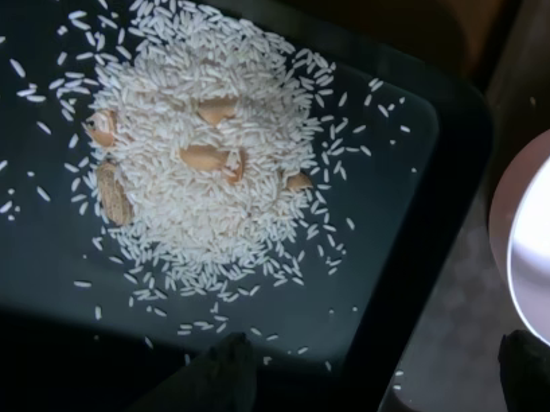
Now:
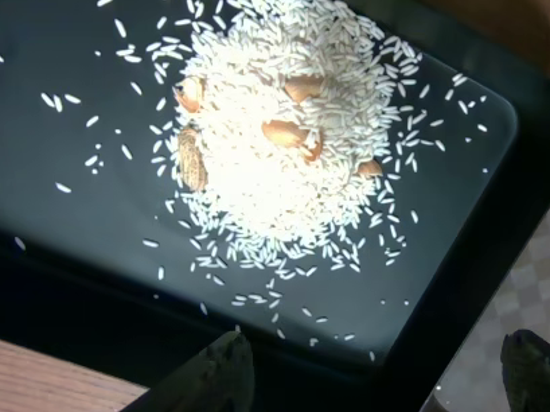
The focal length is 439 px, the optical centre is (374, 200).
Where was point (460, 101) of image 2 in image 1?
[380, 105]
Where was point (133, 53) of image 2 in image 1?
[36, 92]
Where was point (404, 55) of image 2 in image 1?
[317, 67]
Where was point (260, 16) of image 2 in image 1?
[165, 43]
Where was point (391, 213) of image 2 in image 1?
[327, 223]
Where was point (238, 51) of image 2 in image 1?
[146, 80]
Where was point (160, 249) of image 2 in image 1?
[94, 288]
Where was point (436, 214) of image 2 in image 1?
[371, 219]
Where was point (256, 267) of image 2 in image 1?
[197, 293]
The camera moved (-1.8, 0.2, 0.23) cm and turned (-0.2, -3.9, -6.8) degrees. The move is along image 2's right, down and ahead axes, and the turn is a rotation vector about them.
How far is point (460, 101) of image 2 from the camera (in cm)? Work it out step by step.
In image 1: (380, 105)
Lens distortion: small
With the camera's turn undone = (380, 105) rotated by (0.2, 3.9, 6.8) degrees = (421, 106)
Shift in x = 421 - 460 = -39 px
Pixels from centre = 421 - 374 = 47 px
Depth = (focal length * move right - pixels from centre * move ahead) / shift = (439 * (-1.8) - 47 * 0.23) / (-39) = (-790.2 - 10.81) / (-39) = -801.01 / (-39) = 20.5 cm
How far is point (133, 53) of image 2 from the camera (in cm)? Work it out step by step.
In image 1: (36, 92)
Lens distortion: too large to triangulate
Depth by eye ~ 18.0 cm
